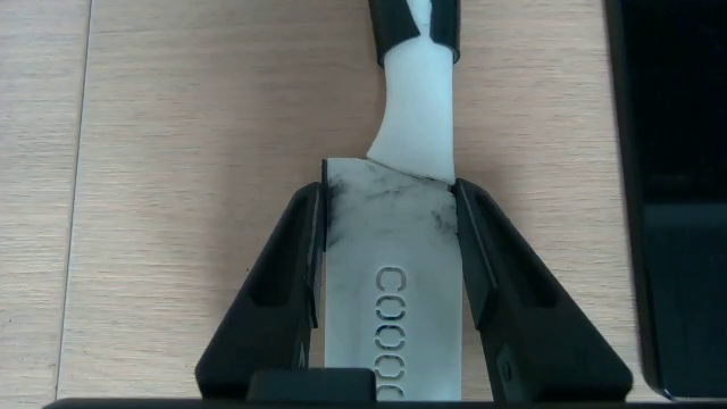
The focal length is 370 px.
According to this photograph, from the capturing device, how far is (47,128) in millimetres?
126

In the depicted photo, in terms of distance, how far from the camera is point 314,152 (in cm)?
12.0

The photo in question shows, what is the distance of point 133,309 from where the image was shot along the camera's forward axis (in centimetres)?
11.8

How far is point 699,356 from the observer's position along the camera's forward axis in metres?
0.109

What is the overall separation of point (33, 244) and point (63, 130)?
40 mm

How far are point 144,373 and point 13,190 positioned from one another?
0.077 m

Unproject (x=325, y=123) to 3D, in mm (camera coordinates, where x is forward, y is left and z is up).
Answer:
(121, 12, 27)

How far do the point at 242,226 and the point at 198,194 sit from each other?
0.061 feet

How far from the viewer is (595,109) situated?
117 mm

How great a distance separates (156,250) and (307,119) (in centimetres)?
6.5

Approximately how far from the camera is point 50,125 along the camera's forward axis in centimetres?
12.6

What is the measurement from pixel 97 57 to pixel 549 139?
0.513 feet

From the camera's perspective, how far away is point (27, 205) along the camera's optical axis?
0.123 meters

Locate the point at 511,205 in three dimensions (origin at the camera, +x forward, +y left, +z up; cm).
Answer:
(11.6, -4.7, 0.0)

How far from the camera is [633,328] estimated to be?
0.111 meters

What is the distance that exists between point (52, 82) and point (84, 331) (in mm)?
87

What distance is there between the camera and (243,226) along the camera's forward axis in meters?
0.119

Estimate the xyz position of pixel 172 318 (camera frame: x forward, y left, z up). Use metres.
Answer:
(0.117, 0.061, -0.037)
